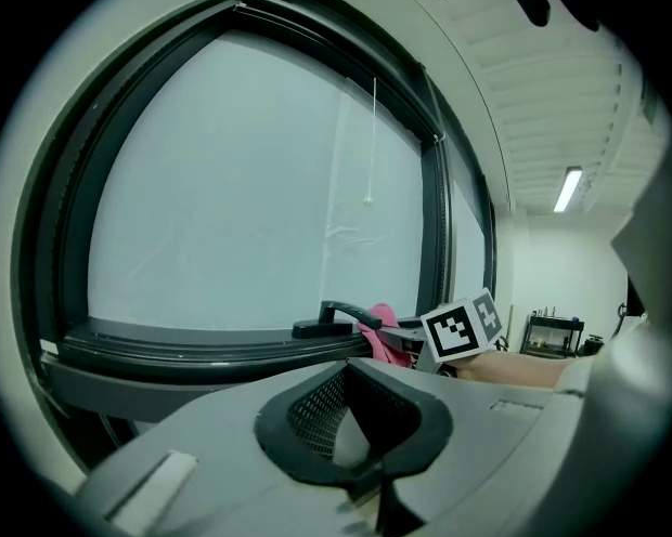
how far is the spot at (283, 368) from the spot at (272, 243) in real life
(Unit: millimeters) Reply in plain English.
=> About 191 millimeters.
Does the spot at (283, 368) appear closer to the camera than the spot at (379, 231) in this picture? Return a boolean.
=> true
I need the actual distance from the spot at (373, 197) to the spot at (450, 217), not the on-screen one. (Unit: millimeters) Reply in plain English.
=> About 317 millimeters, straight-line.
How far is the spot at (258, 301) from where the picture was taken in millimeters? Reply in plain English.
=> That's 247 millimeters.
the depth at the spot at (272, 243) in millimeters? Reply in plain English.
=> Somewhere near 260 millimeters.
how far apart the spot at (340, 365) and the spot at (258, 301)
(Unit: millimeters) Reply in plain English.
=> ~198 millimeters
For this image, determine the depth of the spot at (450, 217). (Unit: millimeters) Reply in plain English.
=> 490 millimeters or so.
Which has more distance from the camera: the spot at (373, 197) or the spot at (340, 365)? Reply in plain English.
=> The spot at (373, 197) is the more distant one.
